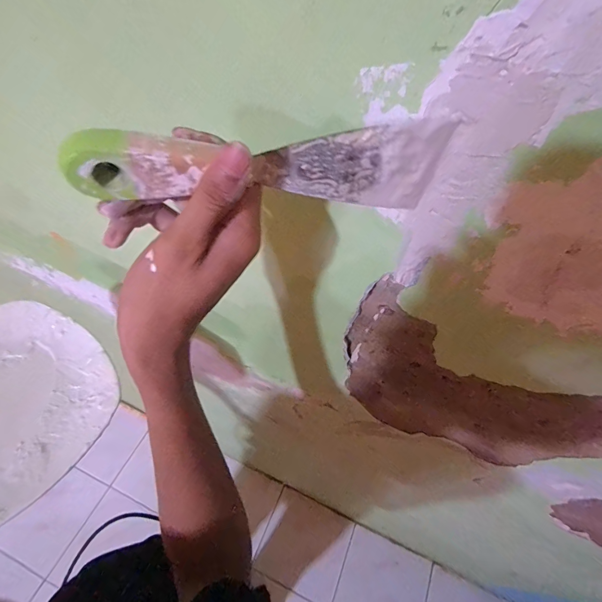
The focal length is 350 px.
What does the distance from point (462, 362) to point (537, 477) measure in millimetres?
259

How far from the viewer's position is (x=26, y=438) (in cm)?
34.8

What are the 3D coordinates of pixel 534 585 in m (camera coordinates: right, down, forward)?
(0.685, 0.834, 1.013)

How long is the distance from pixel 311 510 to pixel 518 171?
1383mm

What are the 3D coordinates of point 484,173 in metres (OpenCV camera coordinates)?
(0.111, -0.077, 0.209)

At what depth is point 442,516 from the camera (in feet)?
3.99

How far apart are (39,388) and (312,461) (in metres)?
1.14

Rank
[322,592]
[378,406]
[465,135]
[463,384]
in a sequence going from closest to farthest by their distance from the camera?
[465,135] < [463,384] < [378,406] < [322,592]

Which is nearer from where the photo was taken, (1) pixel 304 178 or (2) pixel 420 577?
(1) pixel 304 178

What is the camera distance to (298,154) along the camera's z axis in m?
0.19

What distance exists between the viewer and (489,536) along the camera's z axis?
1.15m

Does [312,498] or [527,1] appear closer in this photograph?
[527,1]

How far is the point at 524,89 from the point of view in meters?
0.17

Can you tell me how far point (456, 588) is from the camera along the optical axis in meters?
1.20

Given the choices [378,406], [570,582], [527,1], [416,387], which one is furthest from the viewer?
[570,582]

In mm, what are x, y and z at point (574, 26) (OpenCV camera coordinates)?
(118, -118, 149)

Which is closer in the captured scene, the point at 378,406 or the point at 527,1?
the point at 527,1

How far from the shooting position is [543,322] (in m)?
0.27

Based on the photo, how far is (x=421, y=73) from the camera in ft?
0.60

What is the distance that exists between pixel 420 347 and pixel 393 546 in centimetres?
124.8

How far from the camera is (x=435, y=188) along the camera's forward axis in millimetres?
226

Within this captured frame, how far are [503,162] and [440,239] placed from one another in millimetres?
67

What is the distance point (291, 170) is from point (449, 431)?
1.397 ft
